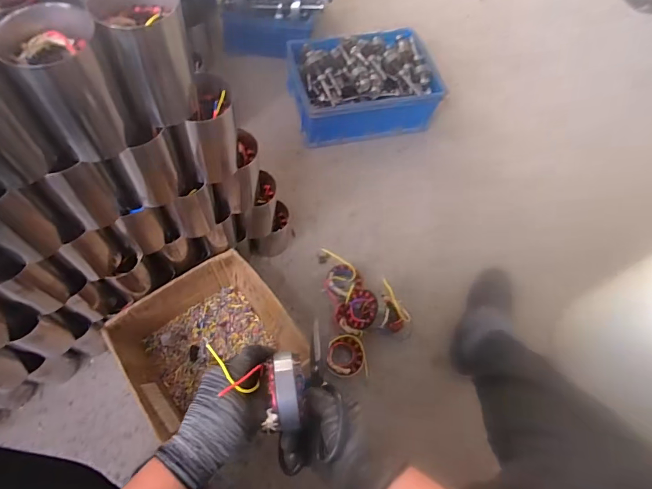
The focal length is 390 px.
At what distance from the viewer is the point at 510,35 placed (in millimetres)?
1472

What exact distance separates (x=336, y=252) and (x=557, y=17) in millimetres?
1313

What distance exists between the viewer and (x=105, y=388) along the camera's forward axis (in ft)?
2.54

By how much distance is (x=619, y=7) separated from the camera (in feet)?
5.23

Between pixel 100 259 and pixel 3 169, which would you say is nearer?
pixel 3 169

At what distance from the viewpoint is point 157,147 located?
1.630ft

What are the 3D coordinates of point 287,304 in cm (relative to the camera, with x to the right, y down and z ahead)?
(-9.6, 14.3, 91.8)

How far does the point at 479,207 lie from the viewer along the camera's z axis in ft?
3.50

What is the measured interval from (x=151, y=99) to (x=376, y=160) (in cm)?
77.7

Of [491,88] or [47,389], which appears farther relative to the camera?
[491,88]

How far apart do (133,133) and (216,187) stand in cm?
19.8

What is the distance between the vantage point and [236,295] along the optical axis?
88.7cm

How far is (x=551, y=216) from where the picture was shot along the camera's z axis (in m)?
1.04

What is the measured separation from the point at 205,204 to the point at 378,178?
0.57m

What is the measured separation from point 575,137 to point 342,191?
740 mm

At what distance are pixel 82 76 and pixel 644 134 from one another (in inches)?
58.12

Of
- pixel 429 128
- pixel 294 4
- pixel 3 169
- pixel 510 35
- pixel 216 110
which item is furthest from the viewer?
pixel 510 35

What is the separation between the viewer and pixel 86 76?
366mm

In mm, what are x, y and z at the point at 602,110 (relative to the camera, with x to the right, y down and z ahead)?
(852, -419, 1305)

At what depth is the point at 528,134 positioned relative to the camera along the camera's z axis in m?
1.25

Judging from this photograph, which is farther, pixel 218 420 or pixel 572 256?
pixel 572 256

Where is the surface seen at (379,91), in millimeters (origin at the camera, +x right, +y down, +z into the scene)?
(140, -416, 1075)

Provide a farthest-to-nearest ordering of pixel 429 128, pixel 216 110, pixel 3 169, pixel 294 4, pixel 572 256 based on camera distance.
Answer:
pixel 429 128 → pixel 294 4 → pixel 572 256 → pixel 216 110 → pixel 3 169
